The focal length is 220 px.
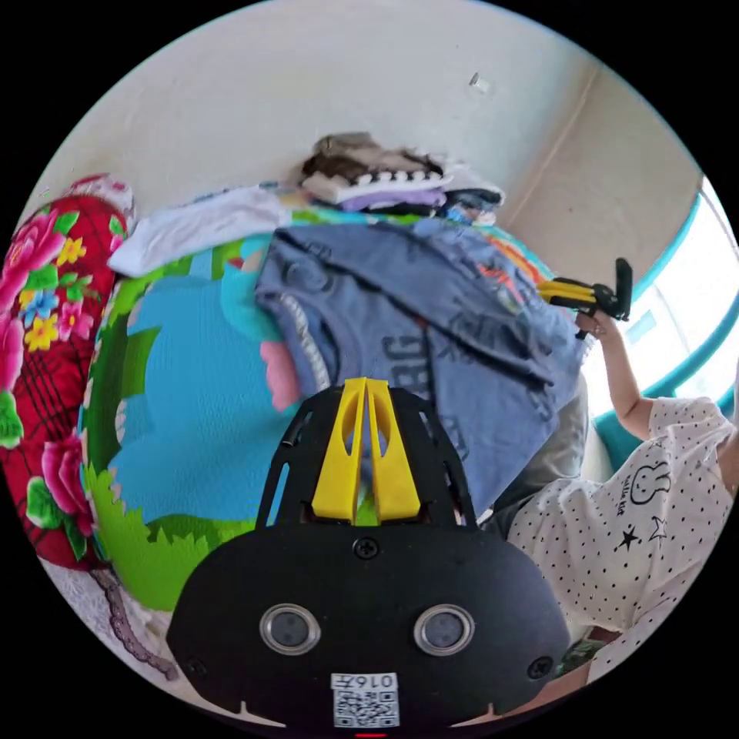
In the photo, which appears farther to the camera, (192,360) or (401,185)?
(401,185)

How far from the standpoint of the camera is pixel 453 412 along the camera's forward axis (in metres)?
0.25

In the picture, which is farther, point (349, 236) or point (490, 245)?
point (490, 245)

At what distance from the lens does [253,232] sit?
13.96 inches

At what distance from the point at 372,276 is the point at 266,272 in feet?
0.54

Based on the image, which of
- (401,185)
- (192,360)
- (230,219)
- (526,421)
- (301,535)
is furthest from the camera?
(401,185)

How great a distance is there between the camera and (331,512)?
0.195 ft

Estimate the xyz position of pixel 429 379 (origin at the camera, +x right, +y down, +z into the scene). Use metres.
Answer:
(0.074, 0.005, 0.269)

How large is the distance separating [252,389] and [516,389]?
1.208 feet

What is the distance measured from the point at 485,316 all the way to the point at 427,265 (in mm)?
152

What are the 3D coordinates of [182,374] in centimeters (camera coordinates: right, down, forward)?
(-22.9, -0.2, 20.3)

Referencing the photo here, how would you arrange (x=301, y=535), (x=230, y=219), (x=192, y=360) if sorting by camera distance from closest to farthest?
1. (x=301, y=535)
2. (x=192, y=360)
3. (x=230, y=219)

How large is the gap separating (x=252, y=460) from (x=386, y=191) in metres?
0.70

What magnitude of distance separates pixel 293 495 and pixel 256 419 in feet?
0.57

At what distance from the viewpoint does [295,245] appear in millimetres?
340

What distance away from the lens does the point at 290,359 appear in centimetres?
25.2

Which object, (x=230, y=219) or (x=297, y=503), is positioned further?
(x=230, y=219)

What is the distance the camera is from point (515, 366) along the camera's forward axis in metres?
0.30

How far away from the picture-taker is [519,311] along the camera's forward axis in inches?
16.37

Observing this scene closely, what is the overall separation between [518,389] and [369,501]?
273 mm

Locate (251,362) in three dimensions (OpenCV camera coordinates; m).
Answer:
(-0.144, -0.016, 0.237)

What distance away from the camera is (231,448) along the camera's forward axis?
18.7cm

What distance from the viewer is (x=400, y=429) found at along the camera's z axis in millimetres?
88
